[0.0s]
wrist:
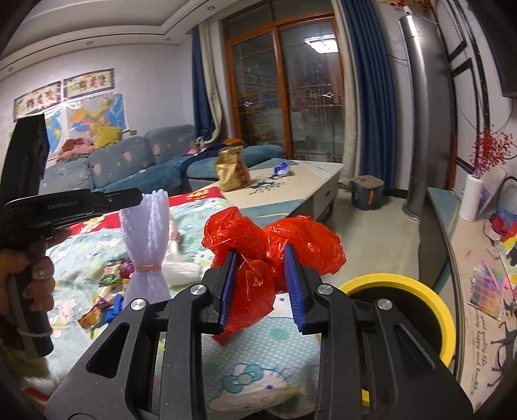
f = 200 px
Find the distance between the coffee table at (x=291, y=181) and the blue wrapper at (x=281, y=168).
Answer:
about 0.15 meters
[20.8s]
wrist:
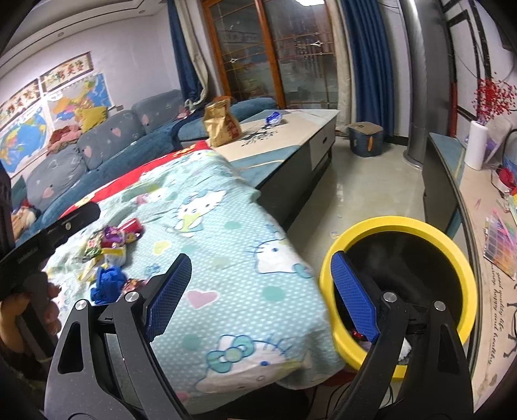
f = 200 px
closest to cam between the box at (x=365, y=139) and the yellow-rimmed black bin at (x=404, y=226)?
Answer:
the yellow-rimmed black bin
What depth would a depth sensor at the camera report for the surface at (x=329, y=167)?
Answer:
about 1.49 meters
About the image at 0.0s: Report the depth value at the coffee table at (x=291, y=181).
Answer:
about 1.23 meters
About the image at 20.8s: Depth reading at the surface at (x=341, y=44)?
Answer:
about 1.23 meters
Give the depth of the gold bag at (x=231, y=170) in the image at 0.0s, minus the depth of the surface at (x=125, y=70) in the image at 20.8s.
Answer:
-0.89 meters
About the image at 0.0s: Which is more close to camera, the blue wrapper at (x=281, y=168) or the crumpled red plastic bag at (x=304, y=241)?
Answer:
the crumpled red plastic bag
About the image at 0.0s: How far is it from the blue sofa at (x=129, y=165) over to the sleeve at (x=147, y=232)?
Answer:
about 2.68 meters
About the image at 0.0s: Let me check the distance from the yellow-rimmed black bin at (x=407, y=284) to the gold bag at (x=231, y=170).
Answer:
about 1.03 meters
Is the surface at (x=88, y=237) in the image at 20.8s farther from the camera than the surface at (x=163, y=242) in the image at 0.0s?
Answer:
yep
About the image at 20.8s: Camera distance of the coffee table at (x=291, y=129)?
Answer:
about 1.08 meters
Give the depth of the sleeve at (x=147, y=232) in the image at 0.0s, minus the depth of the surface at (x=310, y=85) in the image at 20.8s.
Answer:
-1.83 meters
